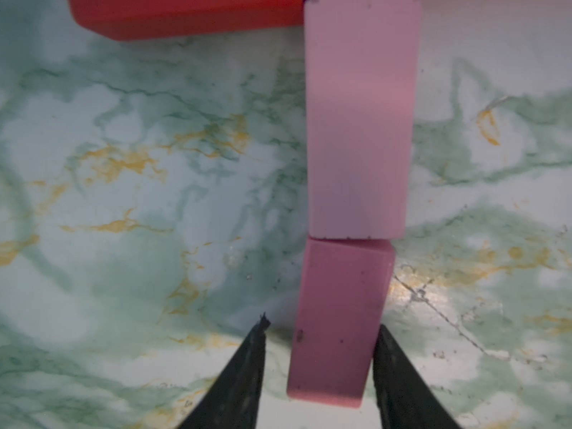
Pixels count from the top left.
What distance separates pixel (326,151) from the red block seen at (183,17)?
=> 2.0 in
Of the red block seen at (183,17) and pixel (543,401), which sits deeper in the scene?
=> Pixel (543,401) is further.
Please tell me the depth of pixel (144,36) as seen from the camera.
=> About 3.0 in from the camera.
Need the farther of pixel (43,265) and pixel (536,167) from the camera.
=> Pixel (43,265).
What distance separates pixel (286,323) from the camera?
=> It's 4.0 in away.
